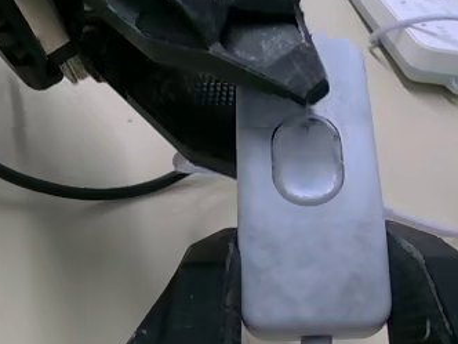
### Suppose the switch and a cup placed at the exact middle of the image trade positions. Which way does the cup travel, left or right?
right

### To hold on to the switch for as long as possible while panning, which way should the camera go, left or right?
right

